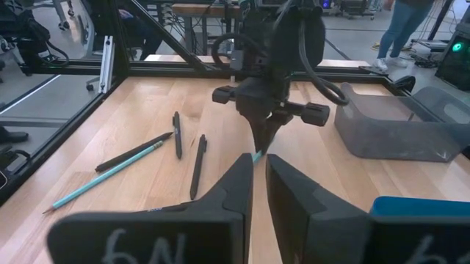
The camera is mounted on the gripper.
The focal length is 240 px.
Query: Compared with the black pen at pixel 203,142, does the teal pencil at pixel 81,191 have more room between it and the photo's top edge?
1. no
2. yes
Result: 2.
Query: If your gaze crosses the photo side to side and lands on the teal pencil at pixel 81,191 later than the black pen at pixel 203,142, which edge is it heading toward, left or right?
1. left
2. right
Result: 1.
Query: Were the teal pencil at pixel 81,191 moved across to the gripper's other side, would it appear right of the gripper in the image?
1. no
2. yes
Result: 2.
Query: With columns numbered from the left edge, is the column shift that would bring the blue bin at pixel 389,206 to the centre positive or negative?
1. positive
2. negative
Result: 2.
